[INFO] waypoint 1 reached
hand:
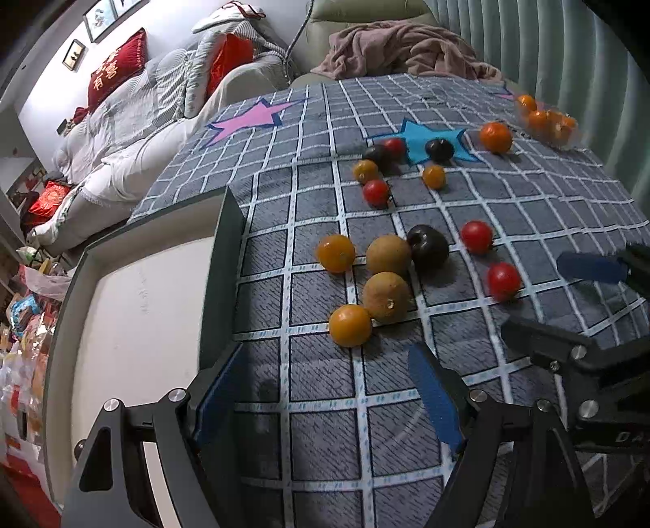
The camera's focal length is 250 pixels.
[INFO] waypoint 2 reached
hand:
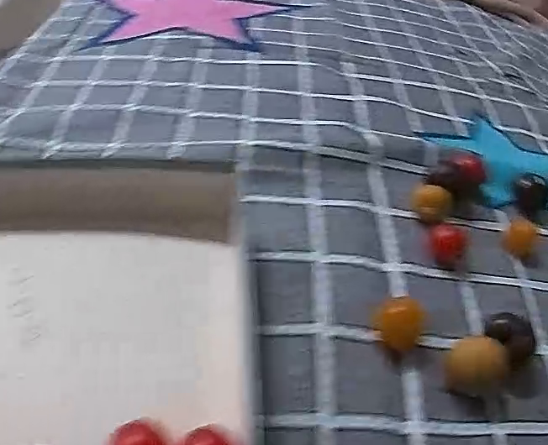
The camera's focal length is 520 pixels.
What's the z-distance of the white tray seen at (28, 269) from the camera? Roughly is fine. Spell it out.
Twenty-two centimetres
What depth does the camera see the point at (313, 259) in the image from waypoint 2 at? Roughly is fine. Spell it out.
Twenty-five centimetres
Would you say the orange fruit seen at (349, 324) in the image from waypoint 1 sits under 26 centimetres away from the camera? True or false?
True
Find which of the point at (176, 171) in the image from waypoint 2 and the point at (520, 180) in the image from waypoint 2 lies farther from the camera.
The point at (520, 180) in the image from waypoint 2
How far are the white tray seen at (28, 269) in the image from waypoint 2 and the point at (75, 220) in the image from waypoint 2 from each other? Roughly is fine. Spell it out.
Four centimetres
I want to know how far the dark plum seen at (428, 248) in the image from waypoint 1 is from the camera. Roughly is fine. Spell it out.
Thirteen centimetres
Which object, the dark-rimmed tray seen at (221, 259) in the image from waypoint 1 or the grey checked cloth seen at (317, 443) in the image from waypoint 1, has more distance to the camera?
The dark-rimmed tray
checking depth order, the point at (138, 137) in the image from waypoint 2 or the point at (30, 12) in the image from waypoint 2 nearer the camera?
The point at (138, 137) in the image from waypoint 2
